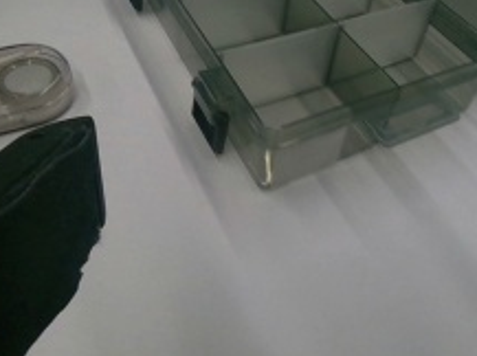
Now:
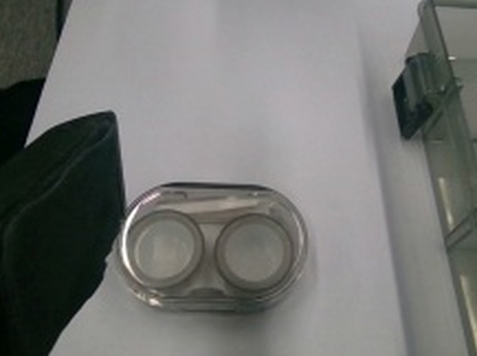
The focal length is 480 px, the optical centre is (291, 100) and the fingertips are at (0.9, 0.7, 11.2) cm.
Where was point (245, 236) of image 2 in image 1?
[18, 73]
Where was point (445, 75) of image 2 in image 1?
out of view
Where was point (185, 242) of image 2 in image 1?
out of view
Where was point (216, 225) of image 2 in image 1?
out of view
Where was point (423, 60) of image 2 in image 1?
out of view
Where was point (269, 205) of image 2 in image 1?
[34, 52]
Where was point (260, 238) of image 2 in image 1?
[31, 71]
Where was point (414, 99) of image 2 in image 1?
out of view
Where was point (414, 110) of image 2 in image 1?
out of view
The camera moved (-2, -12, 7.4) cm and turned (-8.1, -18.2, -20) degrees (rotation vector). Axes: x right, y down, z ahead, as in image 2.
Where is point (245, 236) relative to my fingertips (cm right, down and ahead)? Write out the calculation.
In image 1: (18, 73)
Lens distortion: small
With the camera's turn undone = (18, 73) rotated by (8.1, 18.2, 20) degrees = (221, -48)
Parallax in y = -48 - 236 = -284 px
Pixels from centre = -48 - 100 = -148 px
Depth = (focal length * move down - pixels from centre * move ahead) / parallax = (480 * (-12) - (-148) * 7.4) / (-284) = (-5760 - (-1095.2)) / (-284) = -4664.8 / (-284) = 16.4 cm
Right of the camera = (x - centre x) * depth / focal length = (245 - 291) * 16.4 / 480 = -1.6 cm
Down from the camera = (y - centre y) * depth / focal length = (236 - 100) * 16.4 / 480 = 4.6 cm
Offset = (right, down, depth) - fingertips = (-1.6, 4.6, 16.4) - (0.9, 0.7, 11.2) = (-2.5, 3.9, 5.2) cm
Between the fingers? no
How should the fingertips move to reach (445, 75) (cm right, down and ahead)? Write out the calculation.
In image 1: out of view, so can't triangulate
Estimated depth ≈ 18.2 cm
Right of the camera = (x - centre x) * depth / focal length = (445 - 291) * 18.2 / 480 = 5.8 cm
Down from the camera = (y - centre y) * depth / focal length = (75 - 100) * 18.2 / 480 = -0.9 cm
Offset = (right, down, depth) - fingertips = (5.8, -0.9, 18.2) - (0.9, 0.7, 11.2) = (4.9, -1.6, 7.0) cm
Between the fingers? no
